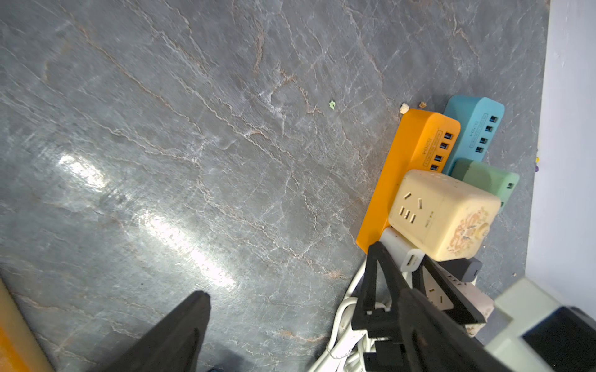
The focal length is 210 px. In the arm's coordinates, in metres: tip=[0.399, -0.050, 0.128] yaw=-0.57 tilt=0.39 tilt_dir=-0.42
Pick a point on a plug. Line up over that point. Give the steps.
Plug: at (402, 251)
Where the gripper would land: (253, 193)
Gap right in the picture: about 0.124 m
Gap up in the picture: about -0.051 m
Picture right, in the arm's axes = (cos(yaw), sin(yaw)) = (cos(-0.57), sin(-0.57)) = (0.842, -0.540)
Picture up, in the arm's axes = (-sin(yaw), cos(yaw)) = (0.540, 0.842)
Move = gap right * picture right + gap up * picture up = 0.124 * (0.842, -0.540) + (-0.051) * (0.540, 0.842) = (0.077, -0.110) m
Goal = tip + move = (0.399, -0.050) + (0.077, -0.110) = (0.476, -0.160) m
Length of the move = sqrt(0.077^2 + (-0.110)^2) = 0.134 m
Already lined up (within 0.02 m)? 0.134 >= 0.02, so no
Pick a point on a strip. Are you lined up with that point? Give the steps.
Strip: at (416, 151)
Where the gripper would land: (253, 193)
Gap right in the picture: about 0.151 m
Gap up in the picture: about 0.031 m
Picture right, in the arm's axes = (cos(yaw), sin(yaw)) = (cos(-0.57), sin(-0.57)) = (0.842, -0.540)
Picture up, in the arm's axes = (-sin(yaw), cos(yaw)) = (0.540, 0.842)
Move = gap right * picture right + gap up * picture up = 0.151 * (0.842, -0.540) + 0.031 * (0.540, 0.842) = (0.144, -0.055) m
Goal = tip + move = (0.399, -0.050) + (0.144, -0.055) = (0.543, -0.105) m
Length of the move = sqrt(0.144^2 + (-0.055)^2) = 0.154 m
Lined up (within 0.02 m)? 0.154 >= 0.02, so no
